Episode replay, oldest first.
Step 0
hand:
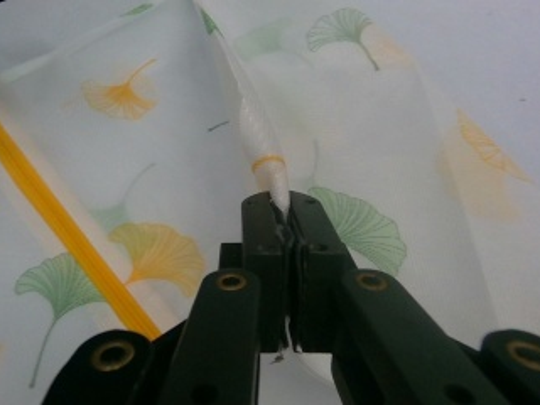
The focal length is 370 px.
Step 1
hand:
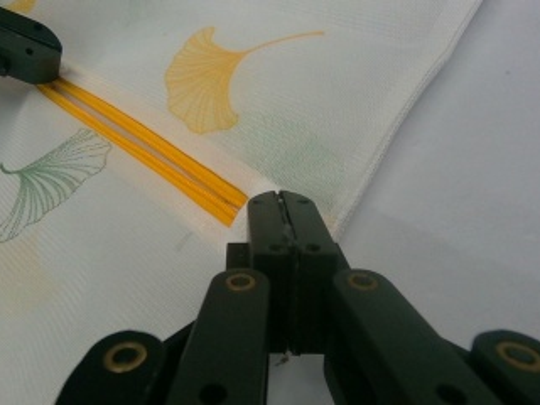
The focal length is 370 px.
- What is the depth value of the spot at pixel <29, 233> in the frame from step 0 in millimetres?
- 185 mm.
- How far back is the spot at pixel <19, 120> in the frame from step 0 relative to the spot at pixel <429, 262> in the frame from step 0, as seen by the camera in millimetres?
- 41 mm.
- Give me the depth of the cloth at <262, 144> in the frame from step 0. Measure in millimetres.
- 148 mm.
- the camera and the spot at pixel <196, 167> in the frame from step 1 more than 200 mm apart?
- No.
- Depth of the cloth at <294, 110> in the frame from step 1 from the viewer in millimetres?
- 125 mm.
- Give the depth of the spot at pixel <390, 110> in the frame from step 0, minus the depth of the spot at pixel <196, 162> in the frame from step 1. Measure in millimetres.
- 115 mm.
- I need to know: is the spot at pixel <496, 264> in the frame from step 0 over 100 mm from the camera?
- Yes.
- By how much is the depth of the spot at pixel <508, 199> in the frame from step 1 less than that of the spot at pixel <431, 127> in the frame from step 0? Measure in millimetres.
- 135 mm.
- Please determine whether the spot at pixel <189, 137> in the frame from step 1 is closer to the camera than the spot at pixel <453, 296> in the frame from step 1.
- No.
